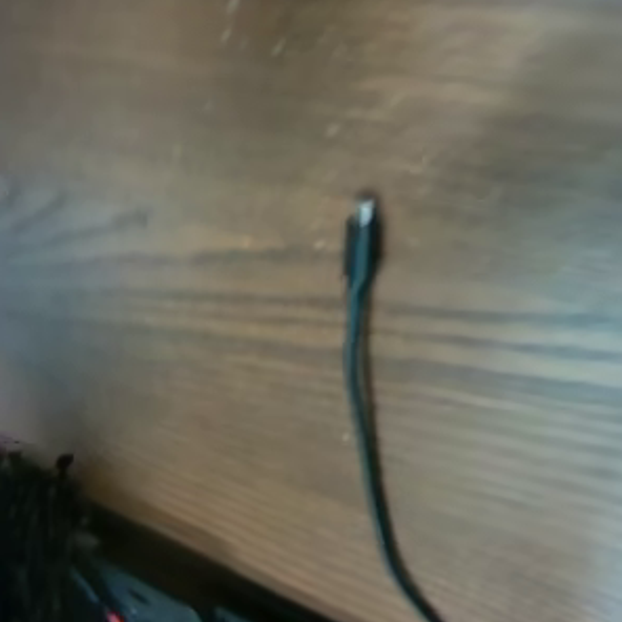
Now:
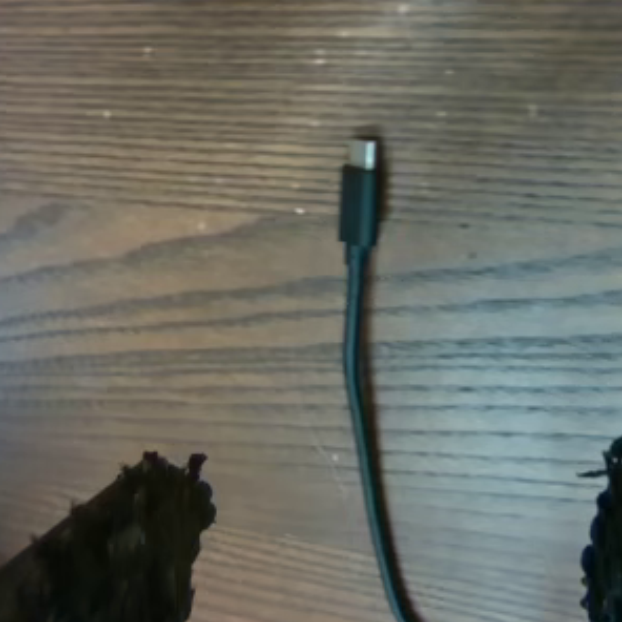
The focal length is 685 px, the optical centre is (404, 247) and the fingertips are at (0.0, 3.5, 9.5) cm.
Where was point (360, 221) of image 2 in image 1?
[356, 263]
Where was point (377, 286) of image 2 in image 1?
[375, 312]
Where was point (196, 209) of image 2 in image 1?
[242, 231]
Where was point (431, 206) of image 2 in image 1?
[420, 257]
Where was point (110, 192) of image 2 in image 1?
[179, 208]
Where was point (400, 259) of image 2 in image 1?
[393, 294]
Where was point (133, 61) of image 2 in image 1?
[194, 115]
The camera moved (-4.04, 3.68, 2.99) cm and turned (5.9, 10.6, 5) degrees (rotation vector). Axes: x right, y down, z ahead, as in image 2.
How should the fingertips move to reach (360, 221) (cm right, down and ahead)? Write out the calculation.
In image 1: (356, 263)
Lens distortion: small
Corrected for the turn = (356, 263) rotated by (-5.9, -10.6, -5) degrees = (229, 346)
Parallax in x = 229 − 360 = -131 px
Pixels from centre = 229 − 404 = -175 px
Depth = (focal length × move right − pixels from centre × move ahead) ÷ parallax = (685 × (-4.04) − (-175) × 2.99) ÷ (-131) = (-2767.4 − (-523.25)) ÷ (-131) = -2244.15 ÷ (-131) = 17.1 cm
Right of the camera = (x − centre x) × depth ÷ focal length = (360 − 404) × 17.1 ÷ 685 = -1.1 cm
Down from the camera = (y − centre y) × depth ÷ focal length = (221 − 247) × 17.1 ÷ 685 = -0.6 cm
Offset = (right, down, depth) − fingertips = (-1.1, -0.6, 17.1) − (0.0, 3.5, 9.5) = (-1.1, -4.1, 7.6) cm
Between the fingers? no
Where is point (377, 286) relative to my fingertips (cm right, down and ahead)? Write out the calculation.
In image 1: (375, 312)
Lens distortion: small
Corrected for the turn = (375, 312) rotated by (-5.9, -10.6, -5) degrees = (253, 395)
Parallax in x = 253 − 377 = -124 px
Pixels from centre = 253 − 404 = -151 px
Depth = (focal length × move right − pixels from centre × move ahead) ÷ parallax = (685 × (-4.04) − (-151) × 2.99) ÷ (-124) = (-2767.4 − (-451.49)) ÷ (-124) = -2315.91 ÷ (-124) = 18.7 cm
Right of the camera = (x − centre x) × depth ÷ focal length = (377 − 404) × 18.7 ÷ 685 = -0.7 cm
Down from the camera = (y − centre y) × depth ÷ focal length = (286 − 247) × 18.7 ÷ 685 = 1.1 cm
Offset = (right, down, depth) − fingertips = (-0.7, 1.1, 18.7) − (0.0, 3.5, 9.5) = (-0.7, -2.4, 9.2) cm
Between the fingers? no
